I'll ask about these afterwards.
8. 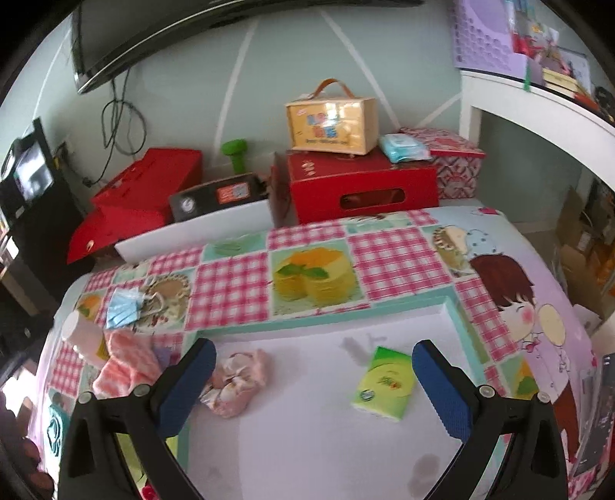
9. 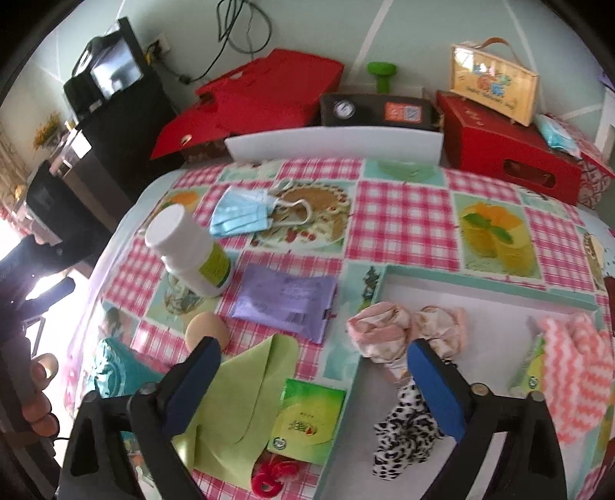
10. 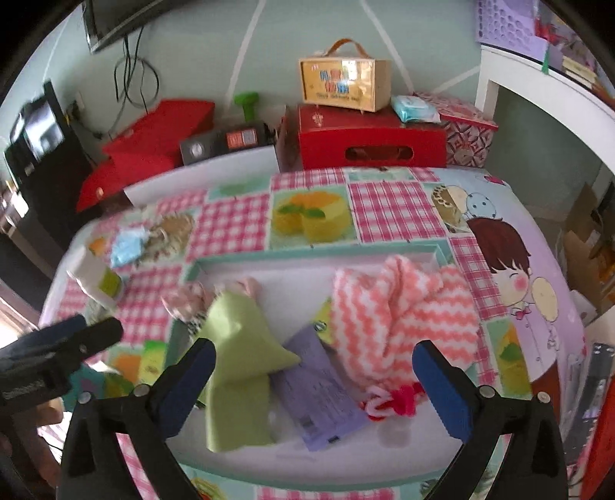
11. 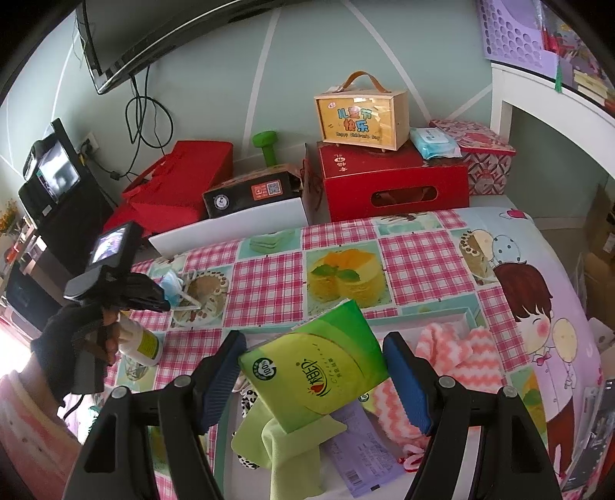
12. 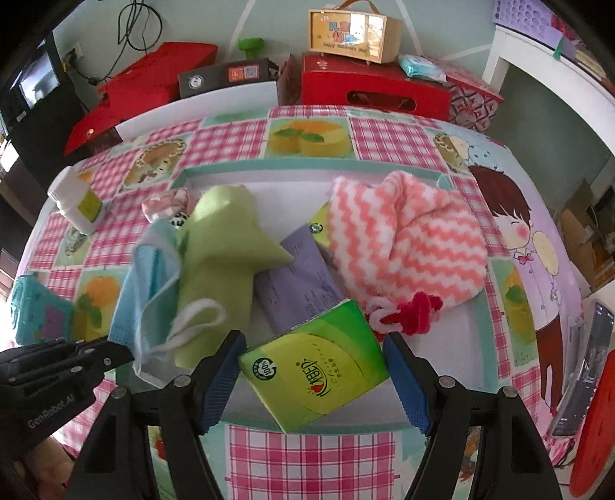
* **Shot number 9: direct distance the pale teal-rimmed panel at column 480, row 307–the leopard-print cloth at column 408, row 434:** 13.4 cm
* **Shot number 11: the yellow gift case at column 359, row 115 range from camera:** 43.9 cm
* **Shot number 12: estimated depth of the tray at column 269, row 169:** 23.1 cm
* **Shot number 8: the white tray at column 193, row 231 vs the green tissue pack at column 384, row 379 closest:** The green tissue pack
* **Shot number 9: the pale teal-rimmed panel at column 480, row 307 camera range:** 17.9 cm
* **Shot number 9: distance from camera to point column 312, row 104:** 32.3 cm
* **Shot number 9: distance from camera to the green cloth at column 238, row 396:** 18.4 cm
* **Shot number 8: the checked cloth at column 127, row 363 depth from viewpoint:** 18.6 cm
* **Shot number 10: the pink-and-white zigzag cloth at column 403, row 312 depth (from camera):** 19.4 cm
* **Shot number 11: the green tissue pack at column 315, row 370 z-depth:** 10.2 cm
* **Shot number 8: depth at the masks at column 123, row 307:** 29.6 cm
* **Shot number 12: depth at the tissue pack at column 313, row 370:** 10.2 cm
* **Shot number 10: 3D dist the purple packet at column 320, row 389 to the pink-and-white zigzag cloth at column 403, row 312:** 9.8 cm
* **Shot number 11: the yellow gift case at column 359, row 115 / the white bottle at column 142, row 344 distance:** 60.8 cm
